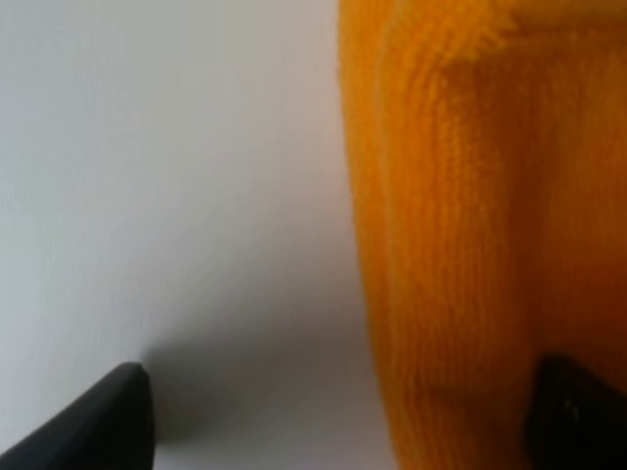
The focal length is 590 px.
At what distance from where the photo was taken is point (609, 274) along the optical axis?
0.109 m

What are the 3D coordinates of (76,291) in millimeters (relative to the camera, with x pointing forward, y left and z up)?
(117, 46, -11)

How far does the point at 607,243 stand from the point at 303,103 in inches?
2.44

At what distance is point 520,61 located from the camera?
0.323 feet

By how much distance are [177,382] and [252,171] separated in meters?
0.045

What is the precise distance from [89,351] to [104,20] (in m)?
0.064

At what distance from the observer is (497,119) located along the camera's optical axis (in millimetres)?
98

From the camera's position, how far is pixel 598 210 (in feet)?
0.354

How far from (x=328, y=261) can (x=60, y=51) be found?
65 millimetres

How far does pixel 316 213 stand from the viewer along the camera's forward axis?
0.395 feet

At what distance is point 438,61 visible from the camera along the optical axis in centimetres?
9.4

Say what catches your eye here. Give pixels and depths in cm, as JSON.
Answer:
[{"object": "towel", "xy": [471, 224], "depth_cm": 9.6}]

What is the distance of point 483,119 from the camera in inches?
3.79

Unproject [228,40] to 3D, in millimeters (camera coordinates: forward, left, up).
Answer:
(115, 16, 37)

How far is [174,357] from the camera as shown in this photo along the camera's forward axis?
12.1cm
